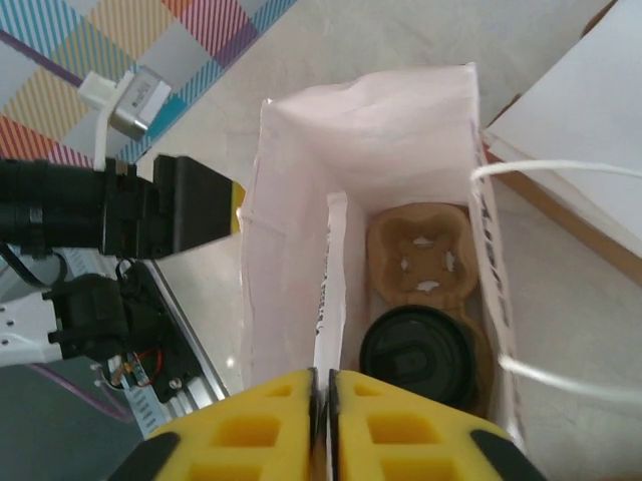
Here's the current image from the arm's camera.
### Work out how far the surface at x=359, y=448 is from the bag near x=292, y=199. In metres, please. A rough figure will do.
Approximately 0.21 m.

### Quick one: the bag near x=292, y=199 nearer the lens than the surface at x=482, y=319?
yes

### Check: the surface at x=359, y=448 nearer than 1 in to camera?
no

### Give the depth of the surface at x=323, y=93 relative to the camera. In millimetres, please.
Approximately 219 mm.

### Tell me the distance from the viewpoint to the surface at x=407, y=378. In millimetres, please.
Maybe 290 mm.

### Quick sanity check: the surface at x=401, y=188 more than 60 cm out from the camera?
no

